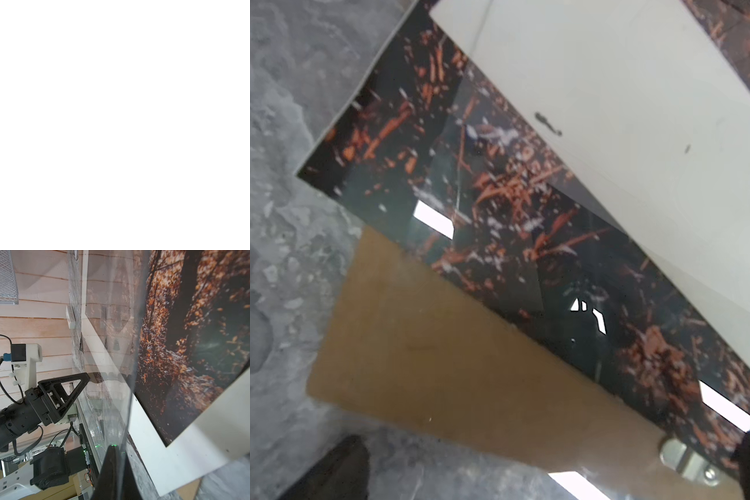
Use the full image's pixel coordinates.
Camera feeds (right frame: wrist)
Query: Estimate the real-world distance between the backing board seen at (x=430, y=354) and the point at (x=636, y=478). I need it in millimetres. A rough figure will do.
Result: About 69 millimeters, straight-line.
Query: How far away does the point at (x=636, y=478) sit from the point where this was shot (millimetres)? A rough figure will do.
Result: Maybe 112 millimeters.
Query: How far away from the viewer does the backing board seen at (x=430, y=354) sit (millimetres)? A rough figure will do.
Result: Maybe 105 millimeters.
Query: Distance between the point at (x=591, y=472) and the point at (x=297, y=454) please
I need it in millimetres. A rough figure will do.
Result: Best guess: 77 millimeters.
Query: From this vantage point, how far off is the point at (x=297, y=454) (millimetres)? A rough figure will do.
Result: Close to 107 millimeters.
